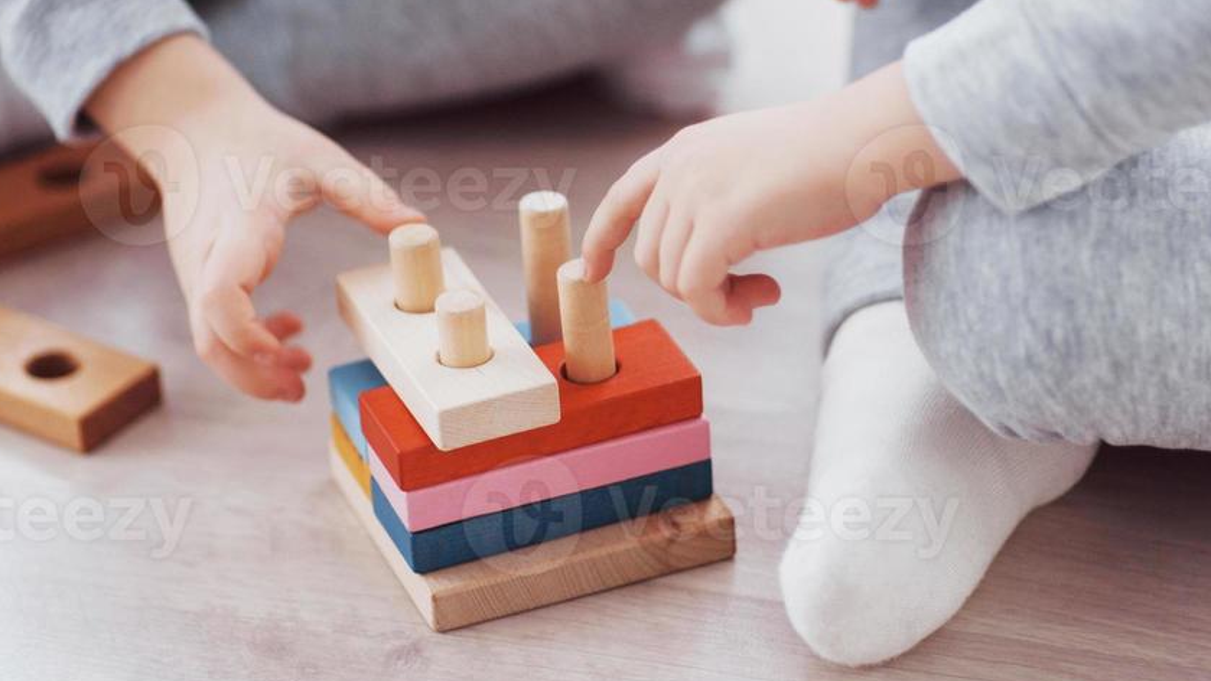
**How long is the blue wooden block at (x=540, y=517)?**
10.4 centimeters

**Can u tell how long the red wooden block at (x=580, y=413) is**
10.7 centimeters

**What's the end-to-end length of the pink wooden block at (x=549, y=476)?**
10.2 centimeters

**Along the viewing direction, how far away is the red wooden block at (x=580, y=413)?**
89.4 centimeters

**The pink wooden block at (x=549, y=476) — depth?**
90.0 centimeters

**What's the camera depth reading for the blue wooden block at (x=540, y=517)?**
91.0 centimeters

